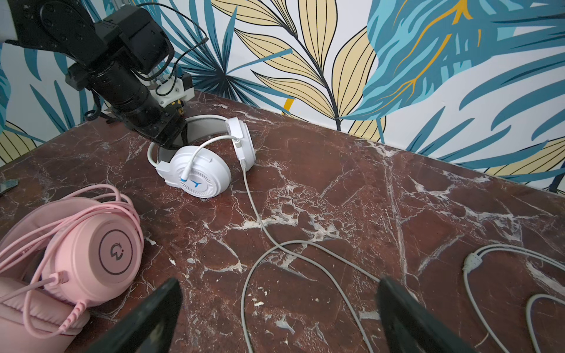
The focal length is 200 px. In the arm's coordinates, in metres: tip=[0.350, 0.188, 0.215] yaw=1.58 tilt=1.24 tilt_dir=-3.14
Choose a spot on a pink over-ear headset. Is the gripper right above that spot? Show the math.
Pink over-ear headset: at (91, 254)
Spot straight below the gripper: (273, 342)
Error right in the picture ≈ -0.200 m
Error up in the picture ≈ 0.064 m
Picture right, in the arm's axes = (cos(yaw), sin(yaw)) = (cos(1.58), sin(1.58)) = (-0.009, 1.000)
Picture up, in the arm's axes = (-sin(yaw), cos(yaw)) = (-1.000, -0.009)
Move = error right × picture right + error up × picture up = -0.200 × (-0.009, 1.000) + 0.064 × (-1.000, -0.009) = (-0.062, -0.201) m
New position = tip + move = (0.350, 0.188) + (-0.062, -0.201) = (0.288, -0.013) m
Distance to move = √((-0.062)² + (-0.201)²) = 0.210 m
Lined up (within 0.02 m)? 0.210 ≥ 0.02, so no
